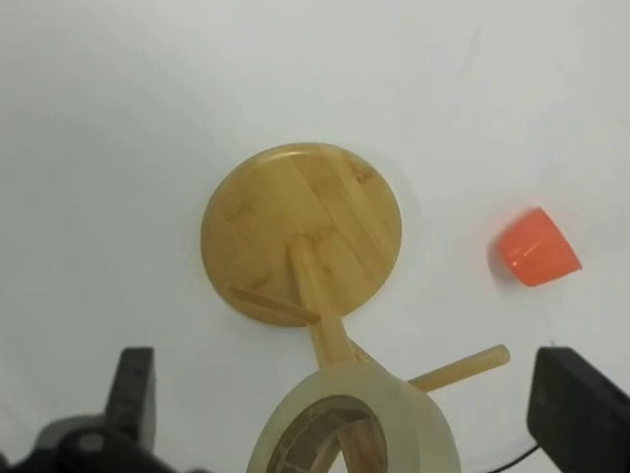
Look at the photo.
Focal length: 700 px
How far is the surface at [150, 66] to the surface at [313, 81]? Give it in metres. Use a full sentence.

The distance of the surface at [150, 66] from the surface at [313, 81] is about 0.118 m.

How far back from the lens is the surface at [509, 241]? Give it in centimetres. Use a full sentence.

The surface at [509, 241] sits 57.8 cm from the camera.

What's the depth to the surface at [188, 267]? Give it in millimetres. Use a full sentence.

The depth of the surface at [188, 267] is 569 mm.

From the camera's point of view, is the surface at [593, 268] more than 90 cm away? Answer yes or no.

no

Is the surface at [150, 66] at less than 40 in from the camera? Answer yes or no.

yes

